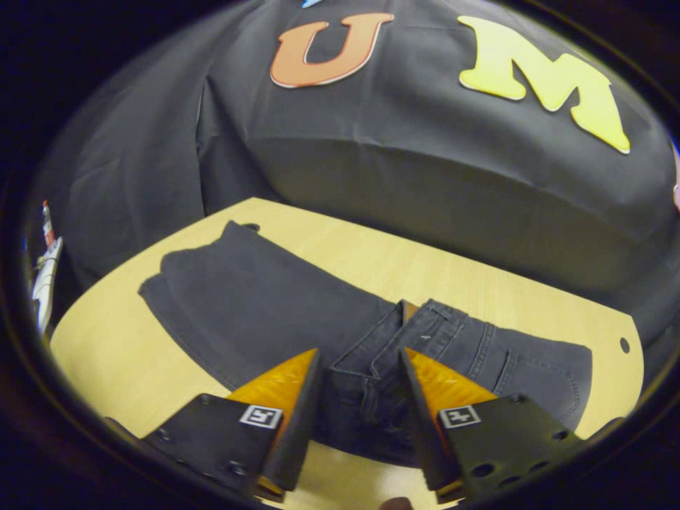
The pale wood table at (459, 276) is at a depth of 35 cm.
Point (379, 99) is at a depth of 29 cm.
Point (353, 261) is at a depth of 37 cm.
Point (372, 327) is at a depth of 23 cm.
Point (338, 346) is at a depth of 21 cm.
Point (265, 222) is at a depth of 46 cm.
